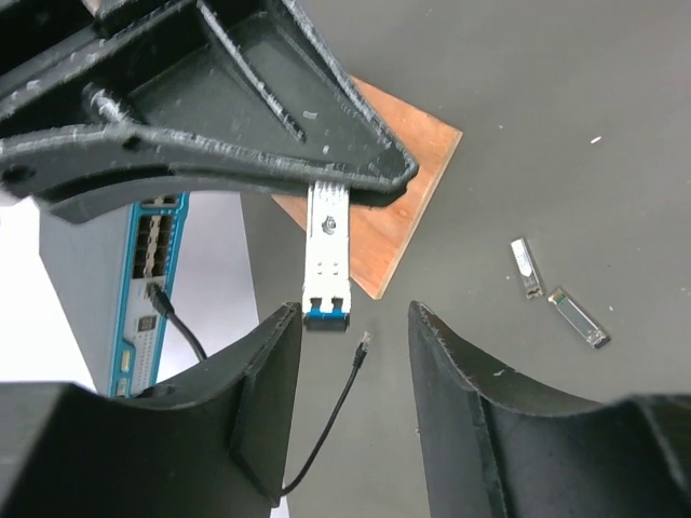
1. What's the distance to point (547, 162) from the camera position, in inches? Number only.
15.1
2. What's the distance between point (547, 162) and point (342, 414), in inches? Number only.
16.6
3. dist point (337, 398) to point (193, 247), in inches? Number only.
13.8
